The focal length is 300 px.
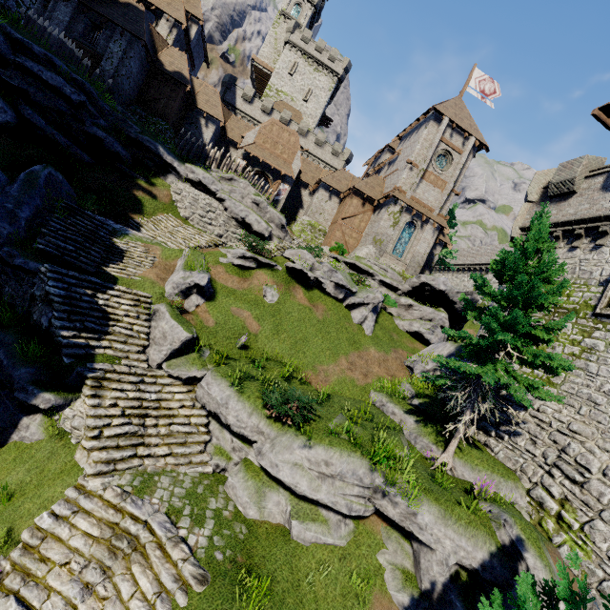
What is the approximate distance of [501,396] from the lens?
13898mm

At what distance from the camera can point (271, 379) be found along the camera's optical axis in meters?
12.6

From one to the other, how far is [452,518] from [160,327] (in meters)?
12.0

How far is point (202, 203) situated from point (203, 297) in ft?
35.6

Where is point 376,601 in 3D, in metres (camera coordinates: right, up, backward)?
(1.78, -7.35, -7.55)

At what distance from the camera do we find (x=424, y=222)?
3016 centimetres

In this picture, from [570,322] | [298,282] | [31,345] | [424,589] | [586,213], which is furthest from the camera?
[298,282]

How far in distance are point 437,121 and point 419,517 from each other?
3307 centimetres

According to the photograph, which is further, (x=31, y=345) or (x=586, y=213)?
(x=586, y=213)

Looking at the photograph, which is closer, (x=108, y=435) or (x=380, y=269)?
(x=108, y=435)

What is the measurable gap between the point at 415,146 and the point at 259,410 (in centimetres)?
2978

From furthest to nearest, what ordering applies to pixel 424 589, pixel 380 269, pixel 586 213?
pixel 380 269
pixel 586 213
pixel 424 589

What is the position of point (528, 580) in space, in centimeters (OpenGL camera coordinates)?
(314, -388, -429)

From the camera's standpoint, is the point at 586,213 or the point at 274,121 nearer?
the point at 586,213

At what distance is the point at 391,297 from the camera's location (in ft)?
87.2

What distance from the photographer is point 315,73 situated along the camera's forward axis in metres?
51.1

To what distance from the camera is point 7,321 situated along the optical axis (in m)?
10.0

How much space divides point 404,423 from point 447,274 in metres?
36.4

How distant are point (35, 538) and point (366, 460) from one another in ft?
27.0

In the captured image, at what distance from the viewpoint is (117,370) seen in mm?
10664

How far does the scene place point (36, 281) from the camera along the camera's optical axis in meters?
11.0

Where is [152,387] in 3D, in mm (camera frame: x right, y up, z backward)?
(-5607, -3022, -11180)

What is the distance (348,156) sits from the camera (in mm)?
47812
